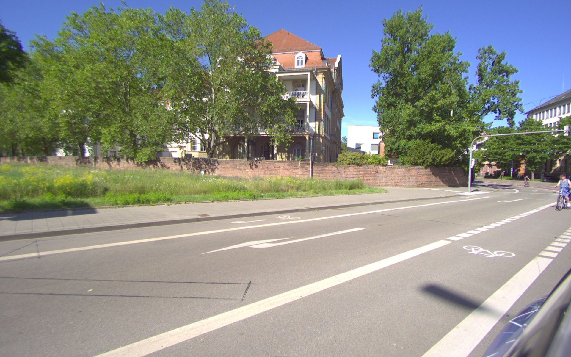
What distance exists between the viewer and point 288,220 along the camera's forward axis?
31.3 feet

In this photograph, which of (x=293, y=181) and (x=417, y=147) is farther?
(x=417, y=147)

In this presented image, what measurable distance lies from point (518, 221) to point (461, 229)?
3356 millimetres

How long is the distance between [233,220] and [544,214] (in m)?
12.5

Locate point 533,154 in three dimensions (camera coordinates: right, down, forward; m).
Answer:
(60.14, -4.82, 70.60)

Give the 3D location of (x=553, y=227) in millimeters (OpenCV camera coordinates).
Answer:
(8279, 1541, 8995)

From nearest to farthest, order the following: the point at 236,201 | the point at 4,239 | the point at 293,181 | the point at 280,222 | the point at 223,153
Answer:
the point at 4,239
the point at 280,222
the point at 236,201
the point at 293,181
the point at 223,153

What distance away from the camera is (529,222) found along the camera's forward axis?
9.64 metres

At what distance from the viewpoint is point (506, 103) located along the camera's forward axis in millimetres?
30422

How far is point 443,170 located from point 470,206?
2100 cm

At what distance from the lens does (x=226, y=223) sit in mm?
8963

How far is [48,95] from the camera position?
3107 cm

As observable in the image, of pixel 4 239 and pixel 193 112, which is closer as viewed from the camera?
pixel 4 239

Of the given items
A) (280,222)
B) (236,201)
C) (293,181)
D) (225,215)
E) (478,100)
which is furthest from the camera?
(478,100)

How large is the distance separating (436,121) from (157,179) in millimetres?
29842

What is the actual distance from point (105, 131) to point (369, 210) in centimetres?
3049

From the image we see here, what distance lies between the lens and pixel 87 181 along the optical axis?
460 inches

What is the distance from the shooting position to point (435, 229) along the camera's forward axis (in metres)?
8.32

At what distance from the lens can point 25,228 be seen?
7032 mm

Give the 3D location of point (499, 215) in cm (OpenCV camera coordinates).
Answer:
(841, 151, 1139)

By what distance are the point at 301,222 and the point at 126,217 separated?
17.1 ft

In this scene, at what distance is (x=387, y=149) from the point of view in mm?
56374

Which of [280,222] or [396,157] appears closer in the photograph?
[280,222]
